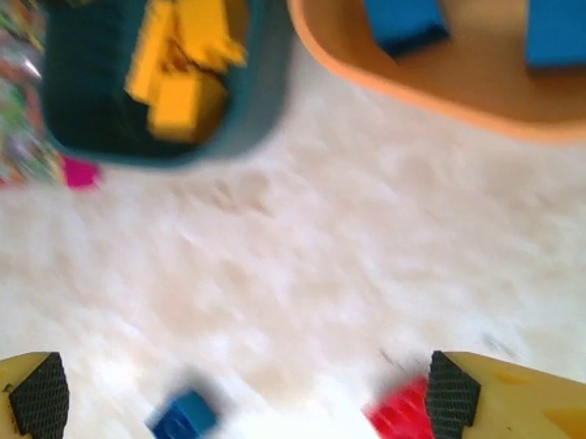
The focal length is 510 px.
Operator: Is the claw right of the blue brick located at 182,422? (Y/N)
Robot: Y.
Operator: Imagine someone sliding the blue brick located at 182,422 over to the orange tub located at 453,108. Right or left, in the image?
Robot: right
Operator: The blue brick located at 182,422 stays put; to reach it, must the orange tub located at 453,108 move farther from the camera or closer to it?
Robot: farther
Operator: On the screen, to get to the blue brick located at 182,422, which vertical direction does the orange tub located at 453,108 need to take?
Robot: down
